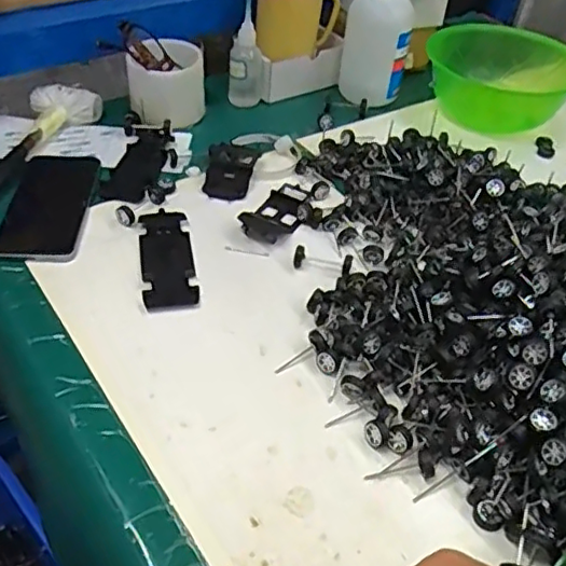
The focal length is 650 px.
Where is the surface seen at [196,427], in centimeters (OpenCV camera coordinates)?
(-6.3, 10.5, 47.2)

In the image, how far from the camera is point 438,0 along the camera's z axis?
0.87 meters

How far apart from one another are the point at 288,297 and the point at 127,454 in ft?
0.64

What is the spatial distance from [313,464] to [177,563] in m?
0.11

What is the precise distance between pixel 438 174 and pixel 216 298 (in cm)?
28.0

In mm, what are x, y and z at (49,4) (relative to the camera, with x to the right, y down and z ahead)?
(-271, -322, 754)

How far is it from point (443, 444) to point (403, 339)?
95mm

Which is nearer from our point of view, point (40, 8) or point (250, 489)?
point (250, 489)

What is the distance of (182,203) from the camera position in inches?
26.13

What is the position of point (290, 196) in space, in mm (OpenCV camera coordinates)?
(8, -89, 674)

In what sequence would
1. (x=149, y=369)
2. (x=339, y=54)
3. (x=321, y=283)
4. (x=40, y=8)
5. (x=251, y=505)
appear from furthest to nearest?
1. (x=339, y=54)
2. (x=40, y=8)
3. (x=321, y=283)
4. (x=149, y=369)
5. (x=251, y=505)

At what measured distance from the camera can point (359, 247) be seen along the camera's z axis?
62.3cm

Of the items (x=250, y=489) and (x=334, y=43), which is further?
(x=334, y=43)

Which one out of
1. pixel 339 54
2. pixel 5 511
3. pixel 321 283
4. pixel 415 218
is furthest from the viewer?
pixel 5 511

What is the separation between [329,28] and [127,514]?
0.67 m

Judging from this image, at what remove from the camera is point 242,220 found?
0.63 metres

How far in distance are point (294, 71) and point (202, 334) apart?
1.426 feet

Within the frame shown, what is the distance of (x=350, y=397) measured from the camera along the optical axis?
19.50 inches

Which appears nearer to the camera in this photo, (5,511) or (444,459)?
(444,459)

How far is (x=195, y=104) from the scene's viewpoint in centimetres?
76.9

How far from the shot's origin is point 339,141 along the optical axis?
29.57 inches

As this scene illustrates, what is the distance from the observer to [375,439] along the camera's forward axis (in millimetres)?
464

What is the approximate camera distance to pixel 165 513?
42.1 cm
